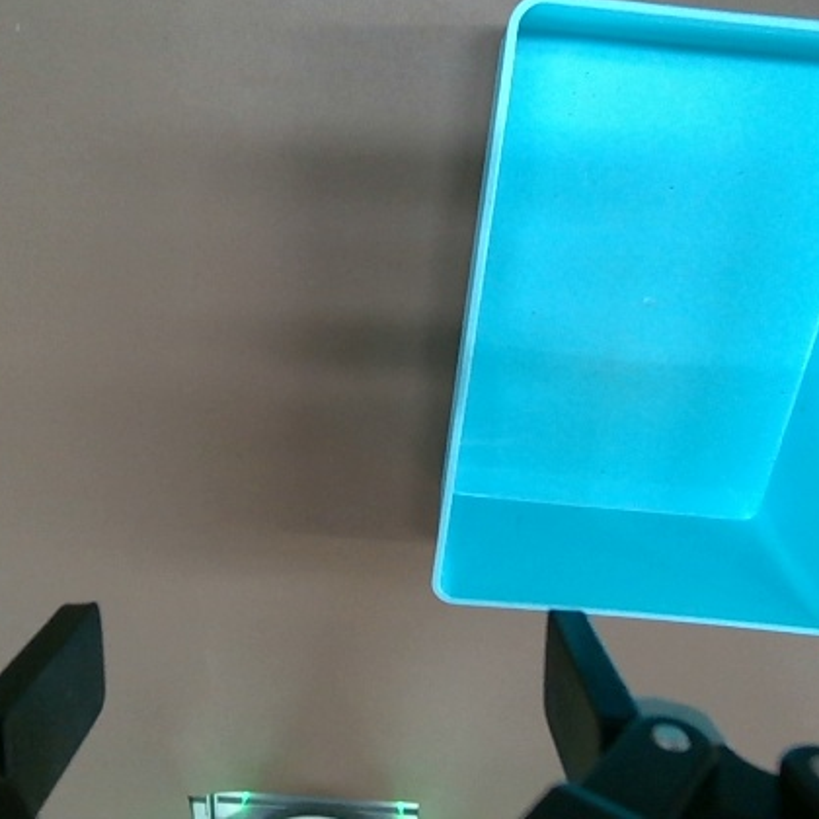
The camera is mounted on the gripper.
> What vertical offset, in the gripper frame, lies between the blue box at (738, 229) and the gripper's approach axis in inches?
The blue box at (738, 229) is 4.0in up.
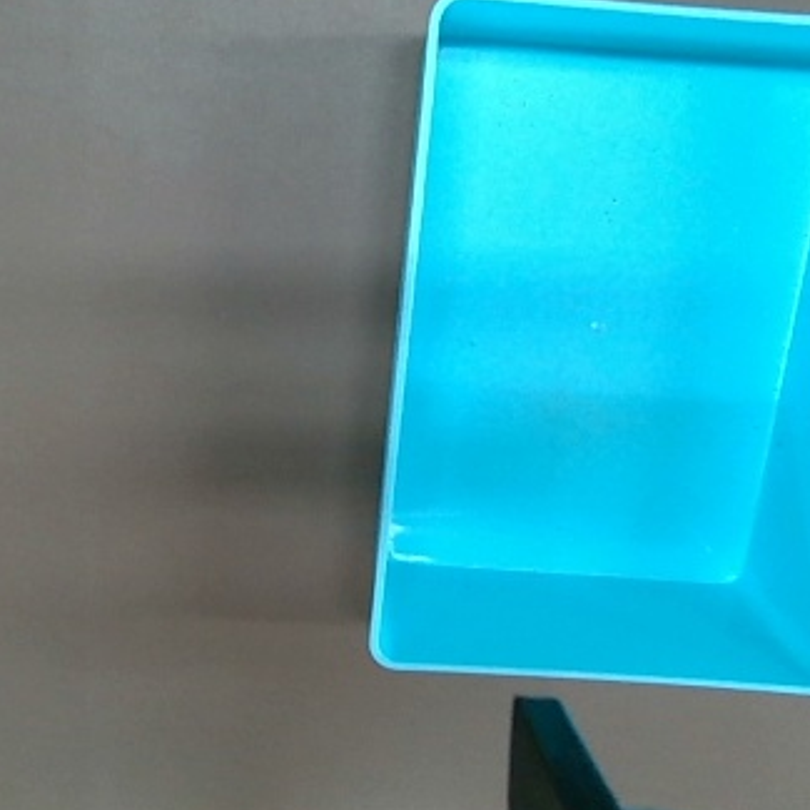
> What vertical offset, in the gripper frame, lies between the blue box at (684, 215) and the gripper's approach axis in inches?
The blue box at (684, 215) is 4.0in up.
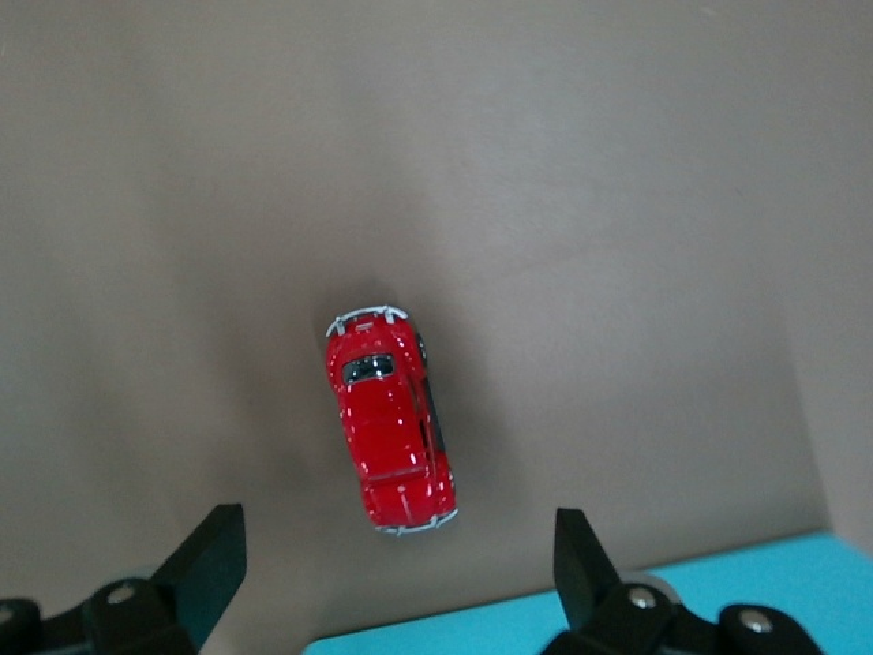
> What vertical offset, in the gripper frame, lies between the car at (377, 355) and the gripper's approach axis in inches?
The car at (377, 355) is 1.5in up.
